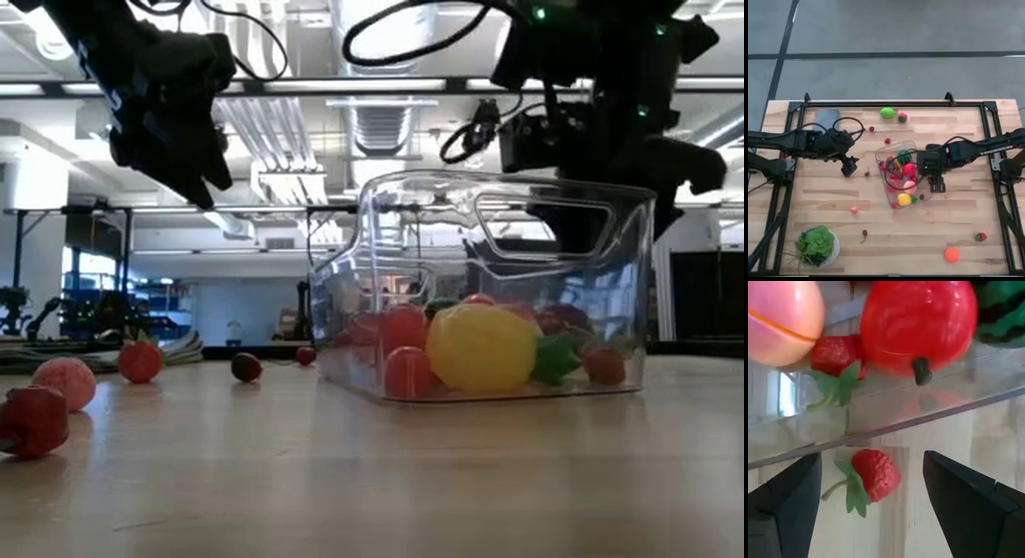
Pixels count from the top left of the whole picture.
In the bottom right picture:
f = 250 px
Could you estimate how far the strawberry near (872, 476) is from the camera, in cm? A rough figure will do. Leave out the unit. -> 14
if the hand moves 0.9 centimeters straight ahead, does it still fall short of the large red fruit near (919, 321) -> Yes.
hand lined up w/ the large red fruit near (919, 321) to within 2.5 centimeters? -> No.
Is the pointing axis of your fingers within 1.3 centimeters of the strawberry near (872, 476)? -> No.
